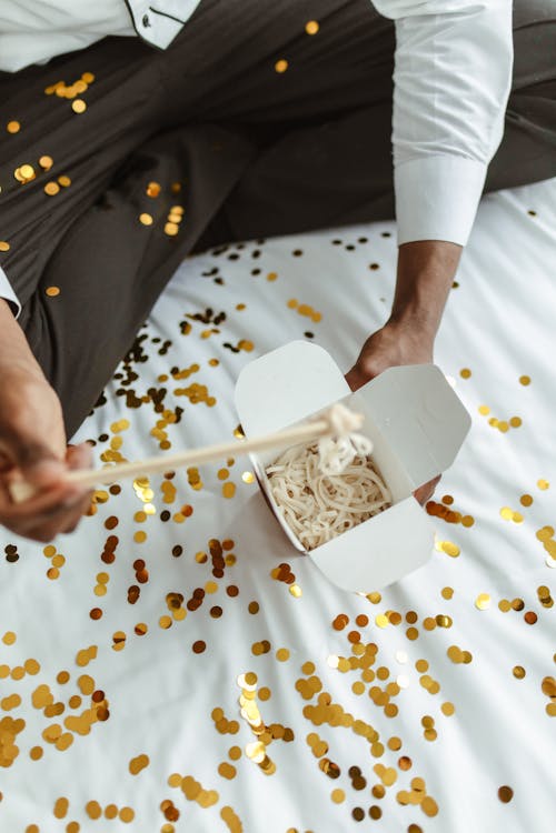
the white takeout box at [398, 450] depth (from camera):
38.4 inches.
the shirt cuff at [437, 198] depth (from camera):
42.7 inches.
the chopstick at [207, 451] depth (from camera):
31.2 inches.
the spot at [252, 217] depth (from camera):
51.6 inches.
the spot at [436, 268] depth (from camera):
42.4 inches.
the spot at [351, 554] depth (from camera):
37.4 inches.
